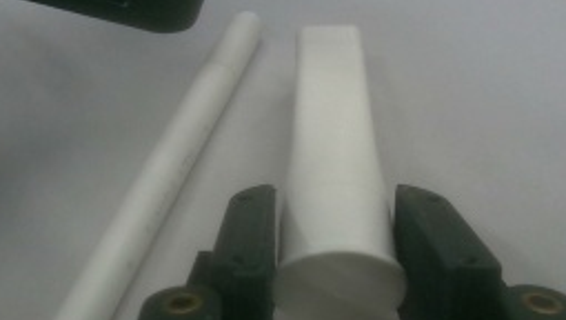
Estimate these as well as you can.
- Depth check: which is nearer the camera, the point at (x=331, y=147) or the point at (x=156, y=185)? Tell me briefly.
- The point at (x=331, y=147) is nearer.
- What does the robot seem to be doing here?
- Grasping a white object
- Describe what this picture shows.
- Two dark gripper jaws sit on either side of a smooth white object with a rounded near end, while a long, thin white rod lies to its left on a plain grey surface.
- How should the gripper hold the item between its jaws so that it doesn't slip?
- Close the jaws evenly on both sides and hold it with gentle, steady pressure.
